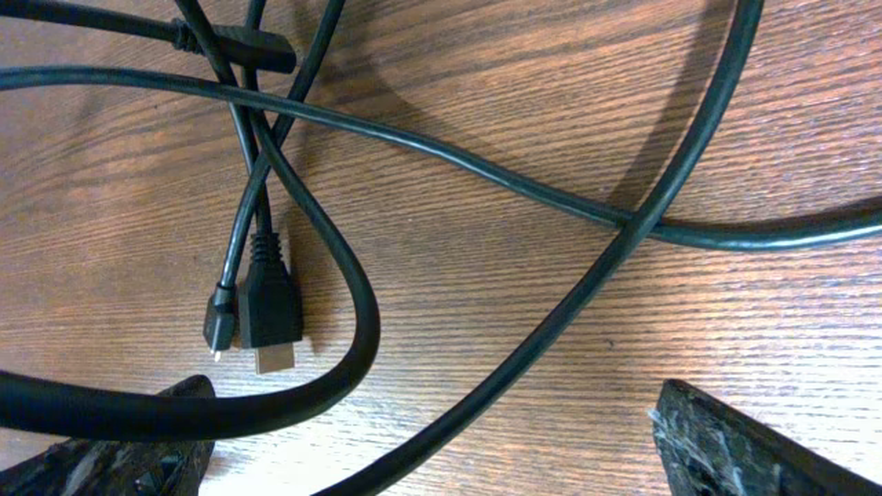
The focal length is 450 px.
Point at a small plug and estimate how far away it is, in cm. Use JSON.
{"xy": [218, 329], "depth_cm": 17.8}
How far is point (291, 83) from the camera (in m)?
0.178
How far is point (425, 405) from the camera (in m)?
0.153
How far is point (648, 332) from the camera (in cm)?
12.4
